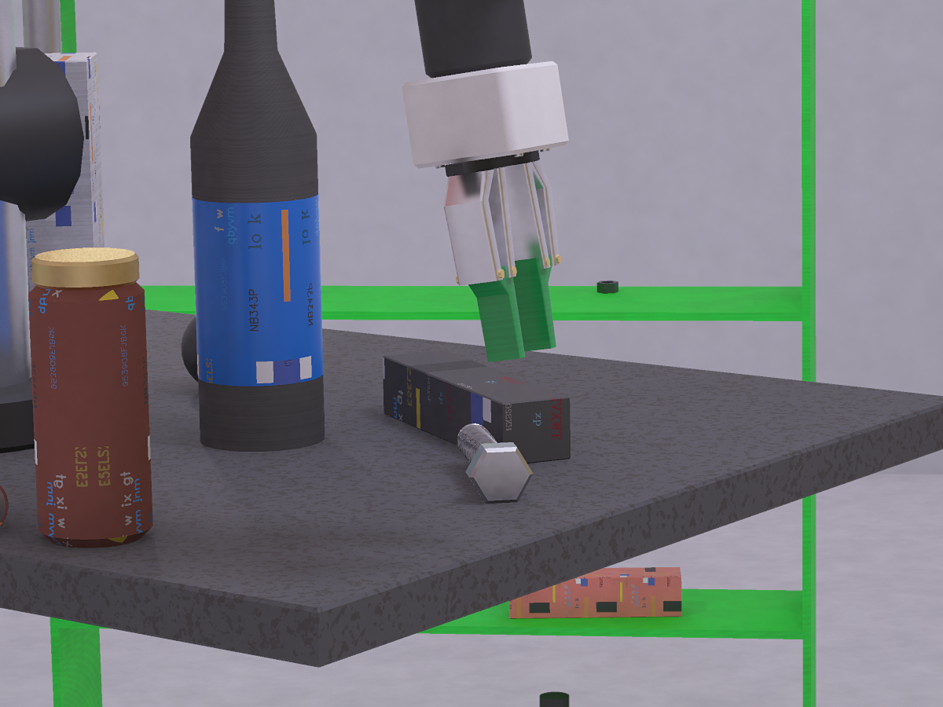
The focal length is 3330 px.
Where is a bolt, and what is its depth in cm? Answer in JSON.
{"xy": [493, 465], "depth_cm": 183.6}
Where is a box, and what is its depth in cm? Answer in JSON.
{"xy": [478, 398], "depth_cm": 196.4}
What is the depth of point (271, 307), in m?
1.981
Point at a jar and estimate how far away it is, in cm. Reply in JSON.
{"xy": [90, 397], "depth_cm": 173.4}
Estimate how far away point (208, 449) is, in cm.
200.3
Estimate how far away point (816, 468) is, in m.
1.983
